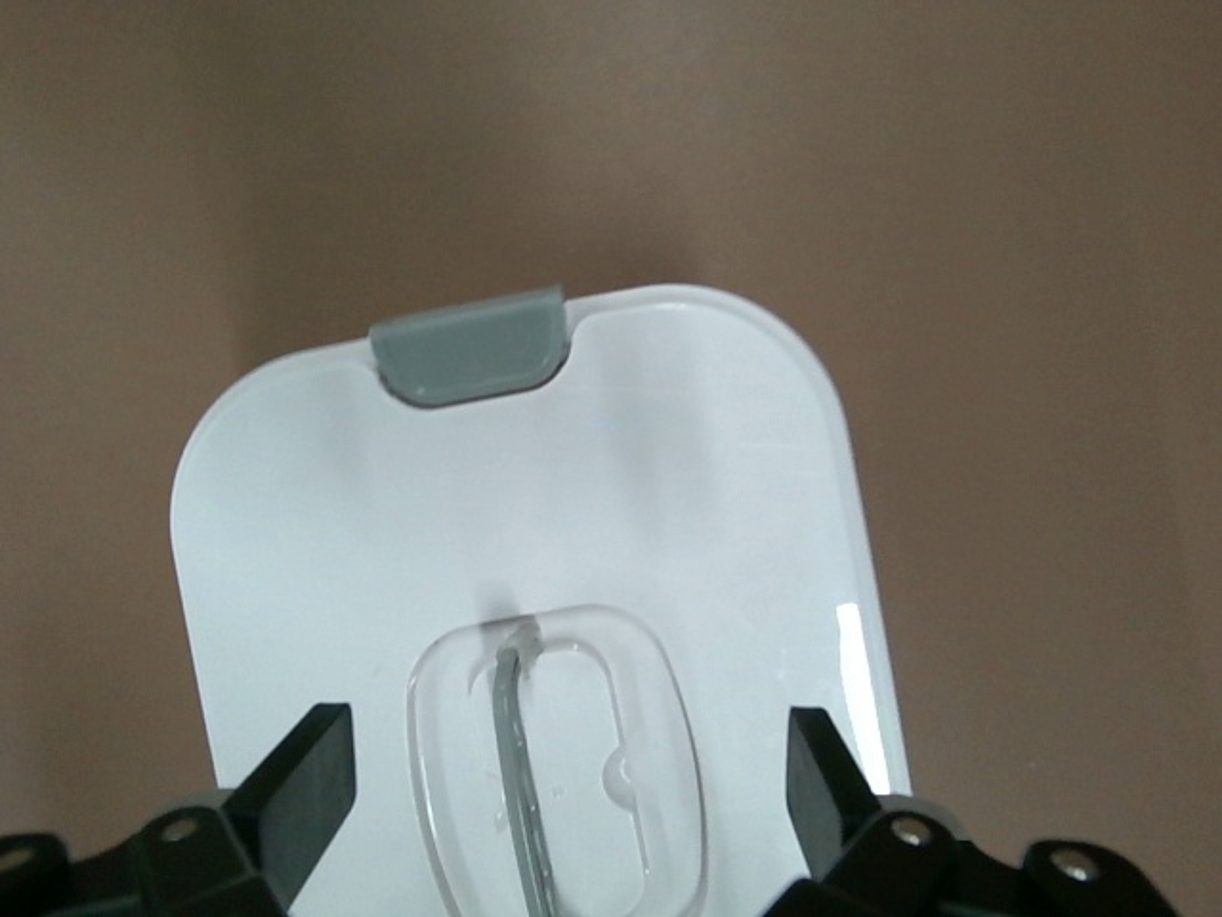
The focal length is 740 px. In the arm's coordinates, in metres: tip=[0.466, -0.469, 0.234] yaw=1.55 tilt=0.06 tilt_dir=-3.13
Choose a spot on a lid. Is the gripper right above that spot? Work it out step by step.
Lid: at (569, 568)
Where the gripper would land: (587, 646)
Offset right in the image ≈ -0.006 m
Offset up in the image ≈ 0.027 m
Image right, in the arm's axes = (cos(yaw), sin(yaw)) = (cos(1.55), sin(1.55)) = (0.021, 1.000)
Image up, in the arm's axes = (-sin(yaw), cos(yaw)) = (-1.000, 0.021)
Move = offset right × image right + offset up × image up = -0.006 × (0.021, 1.000) + 0.027 × (-1.000, 0.021) = (-0.027, -0.005) m
New position = tip + move = (0.466, -0.469) + (-0.027, -0.005) = (0.439, -0.474) m
Distance to move = √((-0.027)² + (-0.005)²) = 0.027 m
Lined up (within 0.02 m)? 0.027 ≥ 0.02, so no
